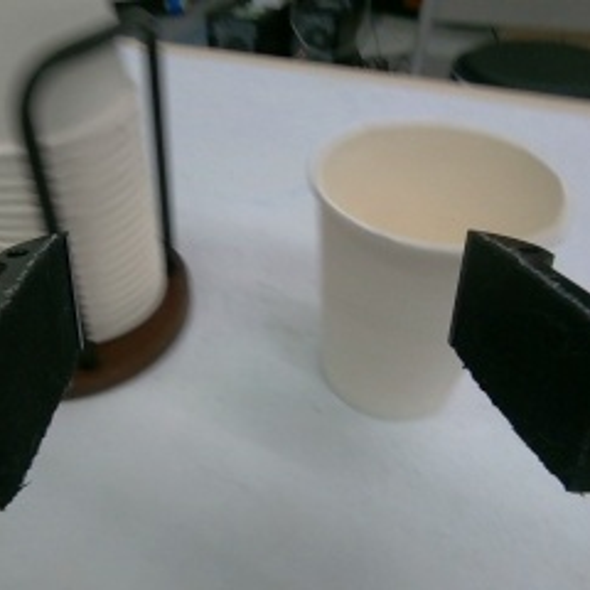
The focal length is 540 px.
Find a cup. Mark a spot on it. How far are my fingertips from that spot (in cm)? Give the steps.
Where the fingertips would meet: at (265, 325), depth ≈ 11.2 cm
Cup: at (426, 264), depth ≈ 14.5 cm
Forward = object depth − fingertip depth = 14.5 − 11.2 = 3.3 cm
Right of the fingertips ≈ 4.7 cm
Down from the fingertips ≈ -1.5 cm
Distance = √(forward² + right² + down²) = √(3.3² + 4.7² + (-1.5)²) = 5.9 cm
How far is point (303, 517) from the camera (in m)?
0.17
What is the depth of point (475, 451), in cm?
19.0
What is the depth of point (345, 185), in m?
0.18
